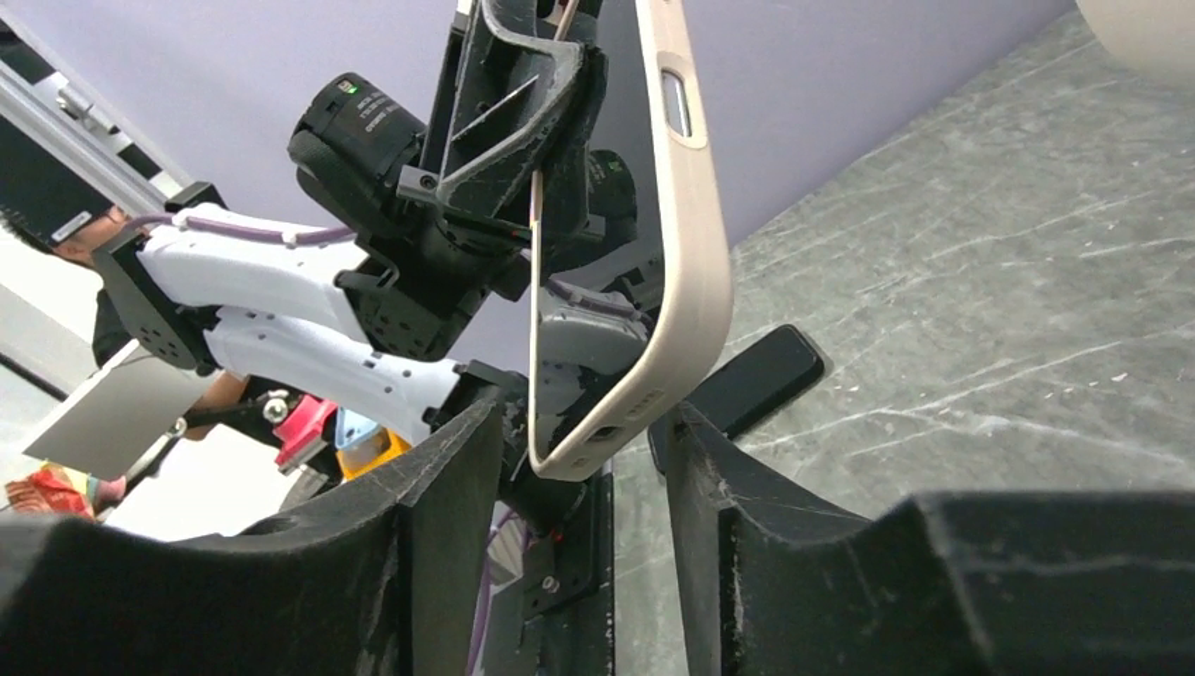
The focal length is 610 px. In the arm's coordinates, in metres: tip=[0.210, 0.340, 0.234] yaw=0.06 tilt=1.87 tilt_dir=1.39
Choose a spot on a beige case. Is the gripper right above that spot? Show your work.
Beige case: at (670, 372)
Where the gripper would land: (585, 412)
Offset right in the image ≈ 0.036 m
Offset up in the image ≈ -0.042 m, ignoring height (the point only appears above the landing spot because of the viewpoint)
Image right, in the arm's axes = (cos(yaw), sin(yaw)) = (cos(0.06), sin(0.06)) = (0.998, 0.060)
Image up, in the arm's axes = (-sin(yaw), cos(yaw)) = (-0.060, 0.998)
Move = offset right · image right + offset up · image up = 0.036 · (0.998, 0.060) + (-0.042) · (-0.060, 0.998) = (0.038, -0.040) m
New position = tip + move = (0.210, 0.340) + (0.038, -0.040) = (0.248, 0.300) m
Length of the move = √(0.038² + (-0.040)²) = 0.055 m
Lined up (within 0.02 m)? 0.055 ≥ 0.02, so no
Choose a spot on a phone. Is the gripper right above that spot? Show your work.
Phone: at (633, 295)
Where the gripper would land: (585, 412)
Offset right in the image ≈ 0.035 m
Offset up in the image ≈ -0.027 m, ignoring height (the point only appears above the landing spot because of the viewpoint)
Image right, in the arm's axes = (cos(yaw), sin(yaw)) = (cos(0.06), sin(0.06)) = (0.998, 0.060)
Image up, in the arm's axes = (-sin(yaw), cos(yaw)) = (-0.060, 0.998)
Move = offset right · image right + offset up · image up = 0.035 · (0.998, 0.060) + (-0.027) · (-0.060, 0.998) = (0.037, -0.025) m
New position = tip + move = (0.210, 0.340) + (0.037, -0.025) = (0.247, 0.315) m
Length of the move = √(0.037² + (-0.025)²) = 0.045 m
Lined up (within 0.02 m)? 0.045 ≥ 0.02, so no
